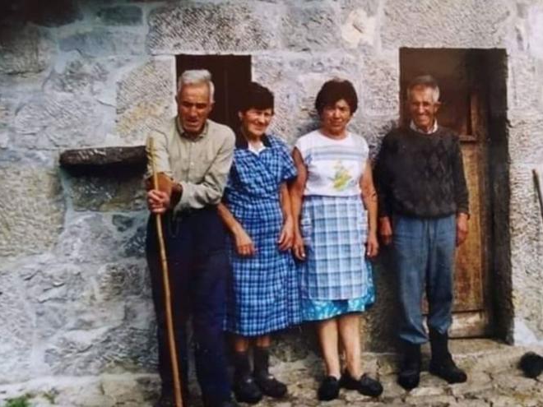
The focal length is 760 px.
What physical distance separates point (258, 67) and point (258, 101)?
0.37 metres

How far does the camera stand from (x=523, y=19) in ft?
13.8

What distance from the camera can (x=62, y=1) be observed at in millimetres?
3863

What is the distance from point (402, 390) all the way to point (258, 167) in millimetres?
1412

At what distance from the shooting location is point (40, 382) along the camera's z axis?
12.8 ft

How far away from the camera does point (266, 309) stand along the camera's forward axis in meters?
3.81

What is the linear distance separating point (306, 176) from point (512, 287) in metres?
1.41

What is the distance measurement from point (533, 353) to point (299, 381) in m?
1.36

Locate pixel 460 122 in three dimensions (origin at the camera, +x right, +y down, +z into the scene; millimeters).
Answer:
(1130, -488, 4490)

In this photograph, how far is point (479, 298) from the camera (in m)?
4.52

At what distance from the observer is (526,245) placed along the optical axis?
429 centimetres

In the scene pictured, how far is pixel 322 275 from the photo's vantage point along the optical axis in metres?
3.87

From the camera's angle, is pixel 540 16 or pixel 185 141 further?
pixel 540 16

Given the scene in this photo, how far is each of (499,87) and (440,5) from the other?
23.3 inches

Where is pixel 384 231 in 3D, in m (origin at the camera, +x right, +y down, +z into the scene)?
(0.61, 0.15, 4.04)

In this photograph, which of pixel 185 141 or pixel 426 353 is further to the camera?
pixel 426 353

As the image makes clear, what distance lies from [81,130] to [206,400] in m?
1.48

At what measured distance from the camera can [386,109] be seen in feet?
13.7

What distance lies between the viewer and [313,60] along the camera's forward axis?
4060mm

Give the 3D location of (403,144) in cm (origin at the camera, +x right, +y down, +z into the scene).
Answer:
(70, -31, 398)
